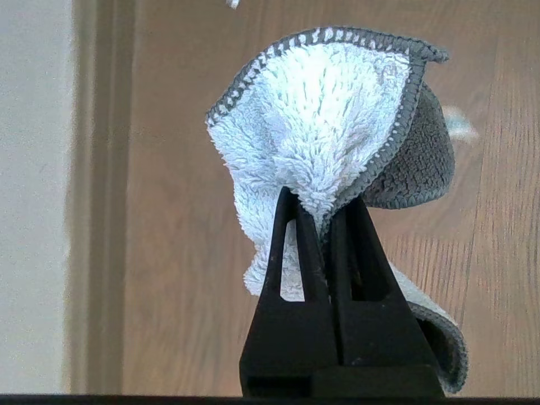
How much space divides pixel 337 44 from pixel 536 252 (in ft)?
1.10

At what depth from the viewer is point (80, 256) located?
374 millimetres

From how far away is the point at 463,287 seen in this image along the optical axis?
0.35 m

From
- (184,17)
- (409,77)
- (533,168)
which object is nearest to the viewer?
(409,77)

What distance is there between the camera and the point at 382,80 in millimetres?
95

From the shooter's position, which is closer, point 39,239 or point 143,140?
point 39,239

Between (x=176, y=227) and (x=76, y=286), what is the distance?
4.38 inches

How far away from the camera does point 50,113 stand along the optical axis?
34.0cm

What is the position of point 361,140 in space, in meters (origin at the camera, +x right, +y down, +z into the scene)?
(0.024, -0.016, 0.097)

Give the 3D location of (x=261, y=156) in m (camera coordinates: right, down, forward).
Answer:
(-0.003, -0.014, 0.115)

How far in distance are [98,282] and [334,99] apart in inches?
14.92

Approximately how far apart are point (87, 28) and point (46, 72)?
5.7cm

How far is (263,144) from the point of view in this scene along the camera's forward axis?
0.362 feet

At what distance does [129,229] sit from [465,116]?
0.36 meters

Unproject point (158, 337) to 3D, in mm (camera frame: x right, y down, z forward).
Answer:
(-126, 153, 421)

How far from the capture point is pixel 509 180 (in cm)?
32.5

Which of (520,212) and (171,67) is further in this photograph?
(171,67)

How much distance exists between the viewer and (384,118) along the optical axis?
0.10 m

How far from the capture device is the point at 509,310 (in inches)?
13.34

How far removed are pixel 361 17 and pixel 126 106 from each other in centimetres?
25.6

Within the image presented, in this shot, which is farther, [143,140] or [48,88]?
[143,140]

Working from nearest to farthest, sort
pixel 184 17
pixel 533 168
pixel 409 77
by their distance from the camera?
pixel 409 77
pixel 533 168
pixel 184 17

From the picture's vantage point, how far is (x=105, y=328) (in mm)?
405
